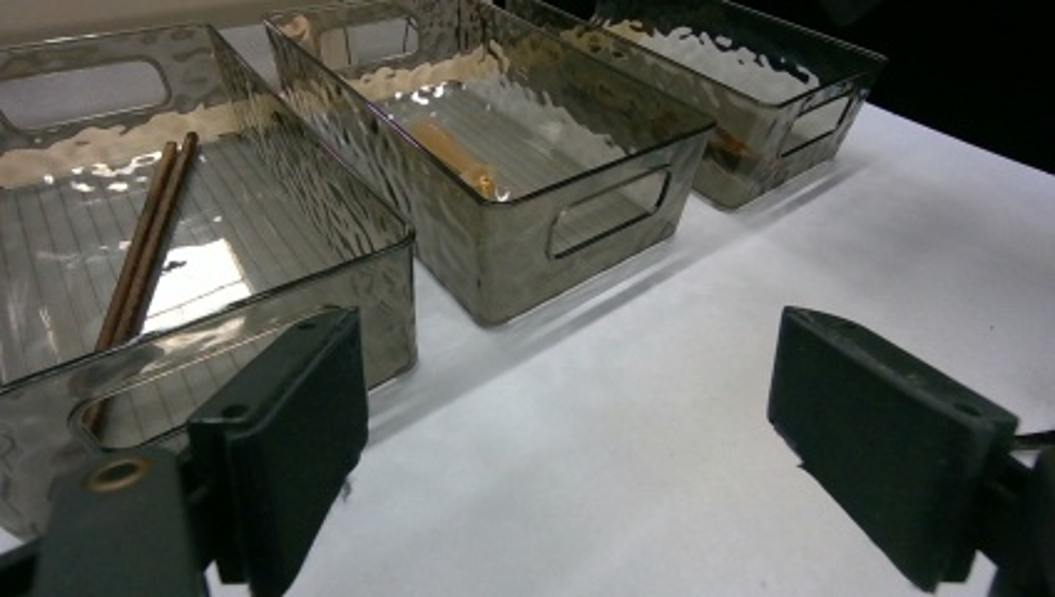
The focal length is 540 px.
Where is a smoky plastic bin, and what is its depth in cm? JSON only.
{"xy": [528, 152], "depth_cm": 39.8}
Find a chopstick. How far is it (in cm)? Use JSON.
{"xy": [140, 269], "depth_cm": 27.2}
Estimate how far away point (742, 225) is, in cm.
35.6
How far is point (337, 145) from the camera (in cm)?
33.4
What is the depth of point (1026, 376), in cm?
27.8
